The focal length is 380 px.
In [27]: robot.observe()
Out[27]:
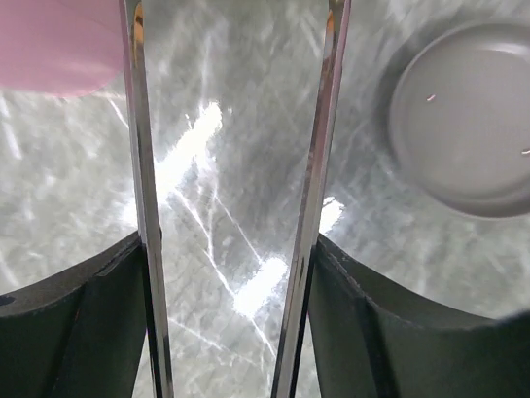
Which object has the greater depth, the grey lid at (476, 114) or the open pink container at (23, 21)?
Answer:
The grey lid
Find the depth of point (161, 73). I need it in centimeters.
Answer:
Approx. 24.1 cm
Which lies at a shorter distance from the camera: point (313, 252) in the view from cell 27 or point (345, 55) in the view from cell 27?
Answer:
Point (313, 252) in the view from cell 27
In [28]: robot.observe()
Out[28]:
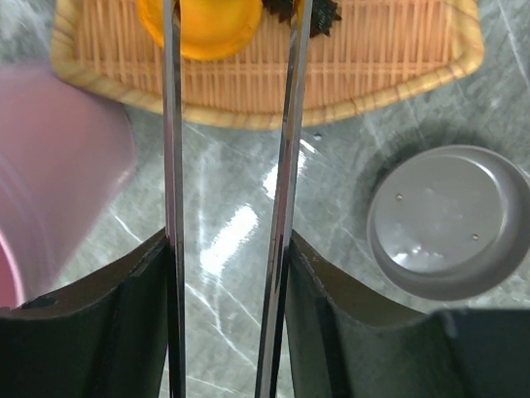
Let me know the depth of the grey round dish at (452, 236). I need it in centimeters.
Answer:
Approx. 28.8 cm
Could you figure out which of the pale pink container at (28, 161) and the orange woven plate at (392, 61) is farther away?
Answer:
The orange woven plate
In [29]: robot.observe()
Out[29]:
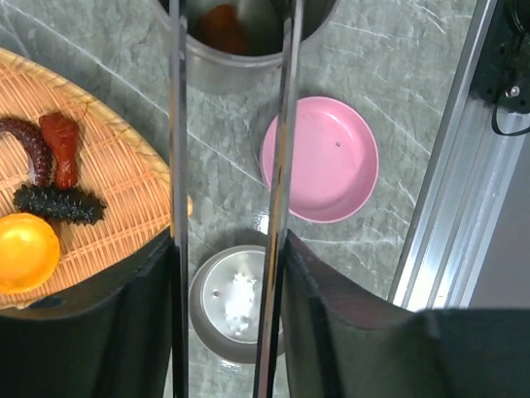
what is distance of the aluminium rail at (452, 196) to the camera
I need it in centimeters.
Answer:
Approx. 40.3 cm
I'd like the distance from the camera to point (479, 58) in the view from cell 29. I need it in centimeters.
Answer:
Approx. 38.1 cm
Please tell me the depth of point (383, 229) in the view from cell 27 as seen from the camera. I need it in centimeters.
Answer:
Approx. 26.0 cm
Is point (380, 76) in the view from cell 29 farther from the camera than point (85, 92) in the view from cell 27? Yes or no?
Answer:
Yes
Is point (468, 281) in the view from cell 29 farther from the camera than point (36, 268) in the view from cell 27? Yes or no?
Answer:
Yes
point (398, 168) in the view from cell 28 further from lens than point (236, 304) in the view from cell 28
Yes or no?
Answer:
No
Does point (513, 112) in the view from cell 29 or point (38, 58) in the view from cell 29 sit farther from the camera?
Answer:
Point (513, 112) in the view from cell 29
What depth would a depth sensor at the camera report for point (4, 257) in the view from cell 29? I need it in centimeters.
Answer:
Approx. 29.3 cm
